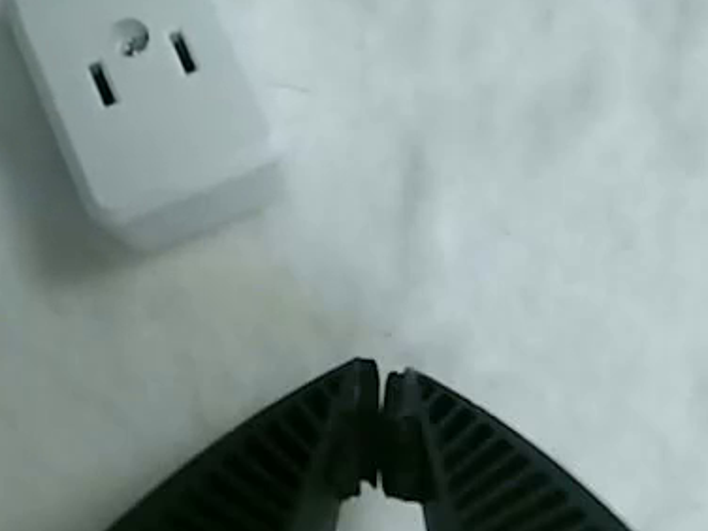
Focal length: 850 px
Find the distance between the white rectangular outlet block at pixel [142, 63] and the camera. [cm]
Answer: 12.8
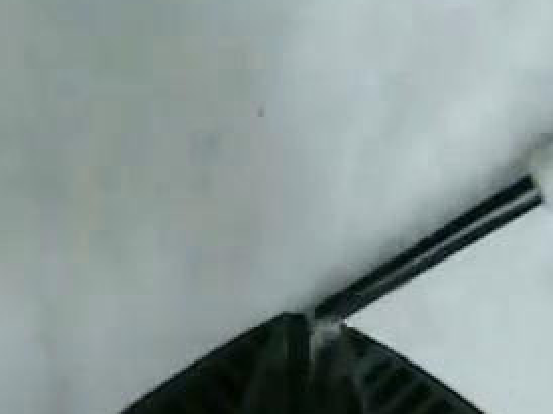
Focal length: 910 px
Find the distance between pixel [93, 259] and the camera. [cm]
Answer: 14.4
